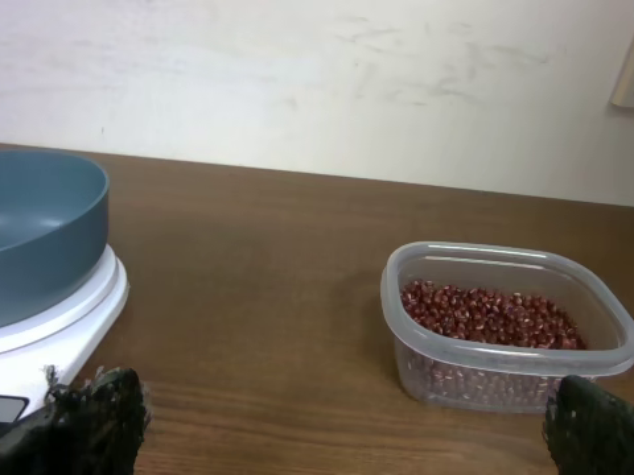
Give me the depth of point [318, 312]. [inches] Approx. 14.5in
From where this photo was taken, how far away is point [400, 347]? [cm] Approx. 27.6cm
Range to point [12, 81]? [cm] Approx. 60.2cm
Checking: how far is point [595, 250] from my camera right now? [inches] Approx. 19.1in
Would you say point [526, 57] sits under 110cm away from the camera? Yes
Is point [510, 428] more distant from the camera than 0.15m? Yes
